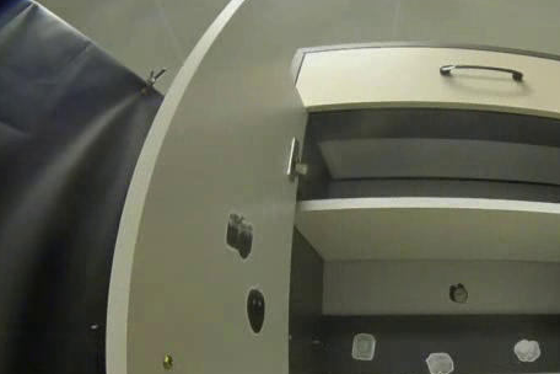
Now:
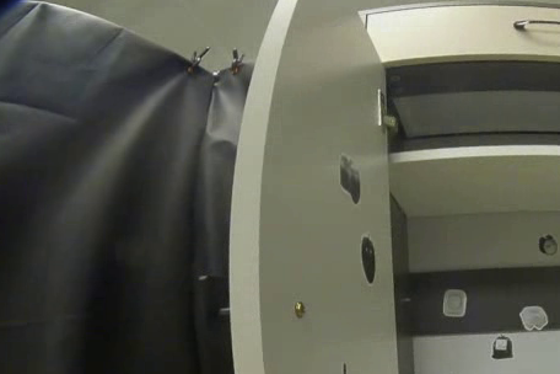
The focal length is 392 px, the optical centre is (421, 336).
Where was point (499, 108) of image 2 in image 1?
[421, 156]
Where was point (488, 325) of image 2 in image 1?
[395, 369]
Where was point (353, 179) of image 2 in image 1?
[243, 234]
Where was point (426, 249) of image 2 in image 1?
[341, 293]
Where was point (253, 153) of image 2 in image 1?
[134, 225]
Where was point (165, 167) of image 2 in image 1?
[106, 190]
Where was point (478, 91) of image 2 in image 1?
[400, 139]
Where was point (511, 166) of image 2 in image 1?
[417, 217]
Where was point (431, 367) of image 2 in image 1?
out of view
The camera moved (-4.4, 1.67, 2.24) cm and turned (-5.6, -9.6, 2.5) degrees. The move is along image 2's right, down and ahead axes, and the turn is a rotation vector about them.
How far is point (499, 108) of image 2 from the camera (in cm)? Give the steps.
In image 1: (421, 156)
Lens distortion: too large to triangulate
Estimated depth: about 51.2 cm
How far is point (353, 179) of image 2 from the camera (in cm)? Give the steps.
In image 1: (243, 234)
Lens distortion: too large to triangulate
Estimated depth: about 25.8 cm
